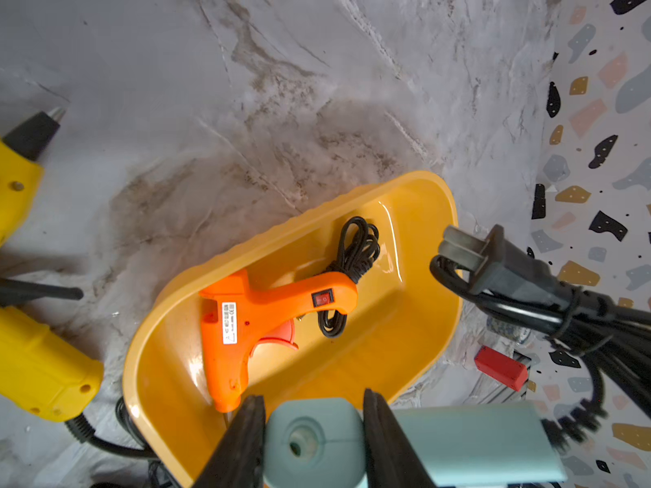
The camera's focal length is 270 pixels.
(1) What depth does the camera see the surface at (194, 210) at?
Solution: 7.1 inches.
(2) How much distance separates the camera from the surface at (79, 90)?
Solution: 5.6 inches.
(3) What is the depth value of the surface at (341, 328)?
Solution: 9.0 inches.
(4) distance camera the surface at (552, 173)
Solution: 18.0 inches.
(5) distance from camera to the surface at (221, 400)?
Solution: 7.3 inches.
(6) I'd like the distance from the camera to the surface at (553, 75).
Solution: 17.0 inches.
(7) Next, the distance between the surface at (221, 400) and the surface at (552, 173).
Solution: 21.8 inches.
